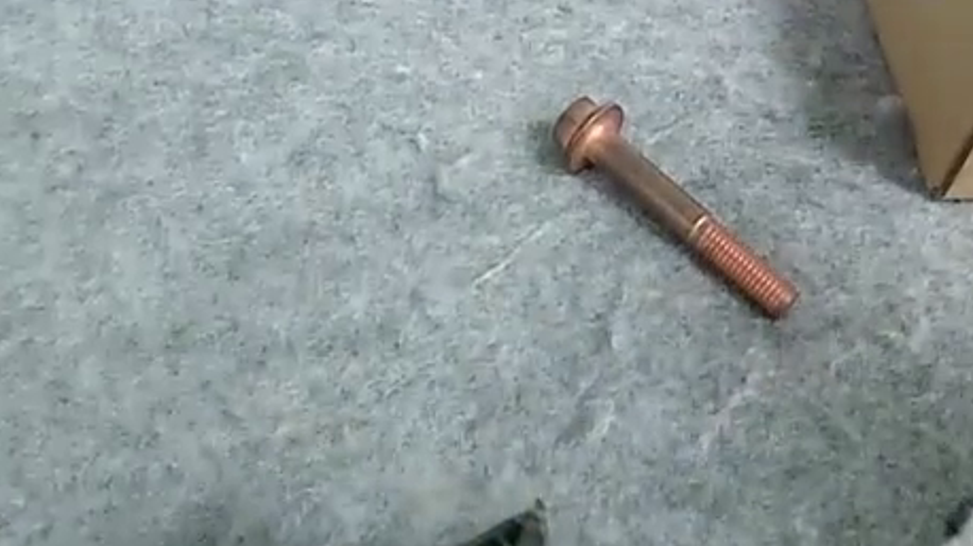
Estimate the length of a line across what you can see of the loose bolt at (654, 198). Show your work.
Real size: about 7.6 cm
Endpoints: (565, 109), (772, 317)
Size in the image = sqrt((772 - 565)^2 + (317 - 109)^2) = 293 px
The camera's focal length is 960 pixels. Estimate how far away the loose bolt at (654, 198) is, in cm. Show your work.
Distance = focal length * real size / size in the image = 960 * 7.6 / 293 = 24.9 cm
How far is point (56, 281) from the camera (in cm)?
22.4
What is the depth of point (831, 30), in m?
0.292
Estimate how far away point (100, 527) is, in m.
0.194
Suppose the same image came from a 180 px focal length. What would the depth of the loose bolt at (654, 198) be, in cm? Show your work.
Distance = focal length * real size / size in the image = 180 * 7.6 / 293 = 4.7 cm
